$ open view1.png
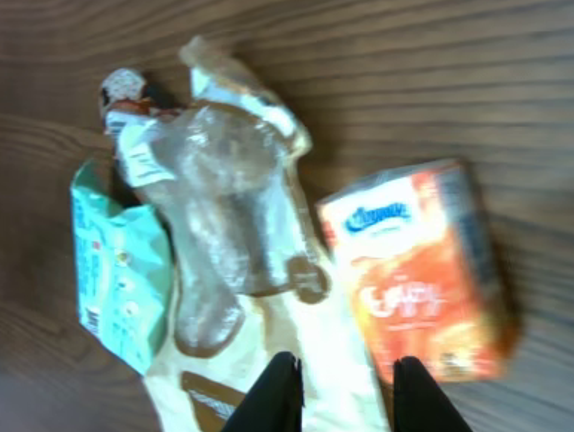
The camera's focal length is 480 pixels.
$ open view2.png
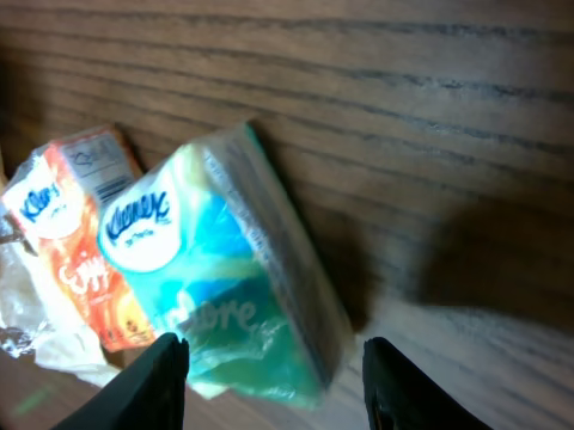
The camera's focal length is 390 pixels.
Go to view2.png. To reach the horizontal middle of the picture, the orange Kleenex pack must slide right.
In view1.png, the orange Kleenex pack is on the right.
